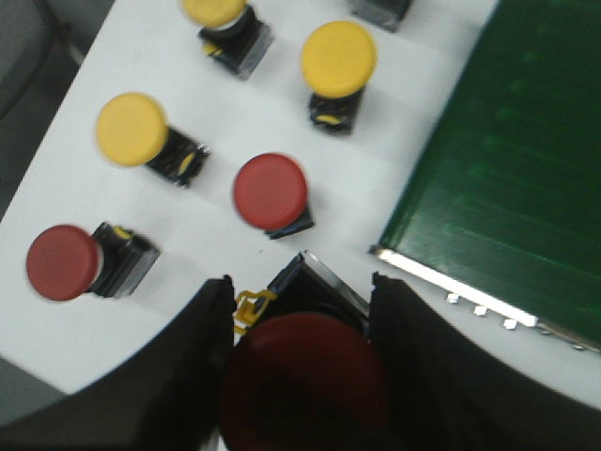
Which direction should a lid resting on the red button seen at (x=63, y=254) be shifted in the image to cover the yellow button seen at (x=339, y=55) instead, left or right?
right
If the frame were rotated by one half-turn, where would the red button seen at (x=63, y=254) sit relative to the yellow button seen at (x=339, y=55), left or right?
right
